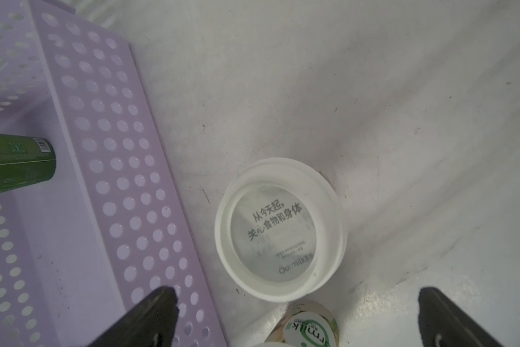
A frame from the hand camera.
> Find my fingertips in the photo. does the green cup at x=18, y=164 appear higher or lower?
Higher
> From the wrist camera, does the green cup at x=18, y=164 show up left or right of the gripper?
Left
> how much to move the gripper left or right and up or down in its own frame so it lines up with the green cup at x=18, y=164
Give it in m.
Left: 0.279 m, down: 0.030 m
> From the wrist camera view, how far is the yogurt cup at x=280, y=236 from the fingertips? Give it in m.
0.047 m
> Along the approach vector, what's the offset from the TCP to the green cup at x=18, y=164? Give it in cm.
15.6 cm
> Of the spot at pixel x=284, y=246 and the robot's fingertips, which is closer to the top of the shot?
The spot at pixel x=284, y=246
